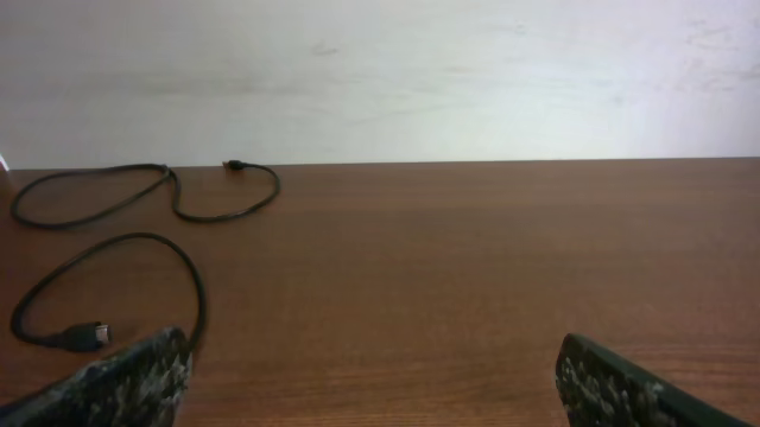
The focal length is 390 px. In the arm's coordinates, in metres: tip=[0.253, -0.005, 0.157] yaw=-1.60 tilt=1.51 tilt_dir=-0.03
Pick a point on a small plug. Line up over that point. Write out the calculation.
Small plug: at (86, 337)
Spot straight below the gripper: below the image
Error right in the image ≈ -0.229 m
Error up in the image ≈ 0.140 m
Image right, in the arm's axes = (cos(yaw), sin(yaw)) = (cos(-1.60), sin(-1.60)) = (-0.029, -1.000)
Image up, in the arm's axes = (-sin(yaw), cos(yaw)) = (1.000, -0.029)
Move = error right × image right + error up × image up = -0.229 × (-0.029, -1.000) + 0.140 × (1.000, -0.029) = (0.147, 0.225) m
Target = tip + move = (0.253, -0.005) + (0.147, 0.225) = (0.400, 0.220) m
Length of the move = √(0.147² + 0.225²) = 0.269 m
Lined up before moving (within 0.02 m)? 0.269 ≥ 0.02, so no
